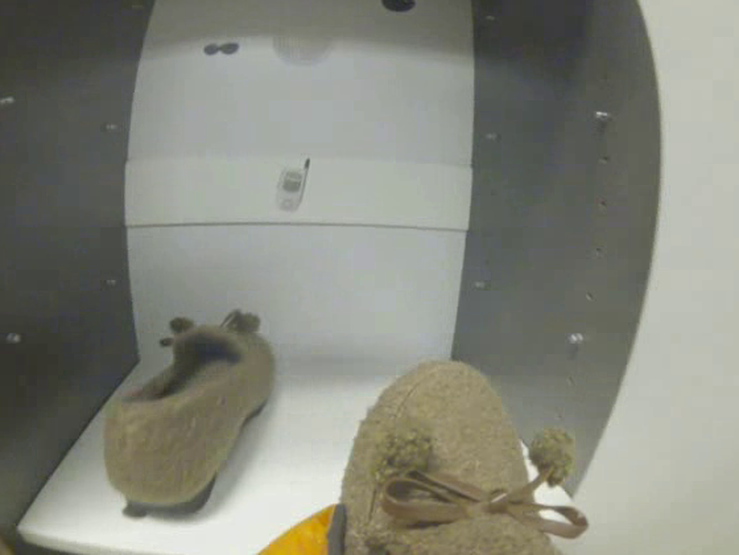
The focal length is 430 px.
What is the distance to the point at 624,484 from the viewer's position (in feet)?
0.57

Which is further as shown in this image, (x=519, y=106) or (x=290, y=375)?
(x=290, y=375)

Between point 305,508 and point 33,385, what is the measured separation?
19.3cm

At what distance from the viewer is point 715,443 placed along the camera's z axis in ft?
0.41

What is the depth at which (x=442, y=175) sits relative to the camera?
0.43m

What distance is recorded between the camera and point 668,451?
0.15 meters

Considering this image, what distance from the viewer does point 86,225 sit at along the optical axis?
297 millimetres

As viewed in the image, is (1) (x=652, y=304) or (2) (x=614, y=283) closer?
(1) (x=652, y=304)

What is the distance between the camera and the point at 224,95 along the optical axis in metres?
0.38

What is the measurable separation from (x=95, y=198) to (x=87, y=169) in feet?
0.11

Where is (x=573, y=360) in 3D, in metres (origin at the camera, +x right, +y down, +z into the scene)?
(0.128, 0.055, 0.244)

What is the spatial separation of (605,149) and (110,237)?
0.40 metres

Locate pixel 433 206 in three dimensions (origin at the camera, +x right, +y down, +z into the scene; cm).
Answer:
(6.4, -8.3, 43.1)

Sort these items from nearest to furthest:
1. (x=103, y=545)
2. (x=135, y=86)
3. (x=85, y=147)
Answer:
(x=103, y=545) → (x=85, y=147) → (x=135, y=86)

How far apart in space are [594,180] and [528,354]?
0.506ft

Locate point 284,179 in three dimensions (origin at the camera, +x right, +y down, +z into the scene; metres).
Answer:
(-0.081, -0.111, 0.406)

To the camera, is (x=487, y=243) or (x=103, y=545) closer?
(x=103, y=545)

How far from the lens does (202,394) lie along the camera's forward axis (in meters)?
0.21

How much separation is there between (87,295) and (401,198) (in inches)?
12.03

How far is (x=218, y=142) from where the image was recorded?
0.39 m

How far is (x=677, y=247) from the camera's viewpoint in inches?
6.34

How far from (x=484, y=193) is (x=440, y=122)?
0.332ft

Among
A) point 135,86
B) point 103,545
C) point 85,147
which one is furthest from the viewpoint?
point 135,86
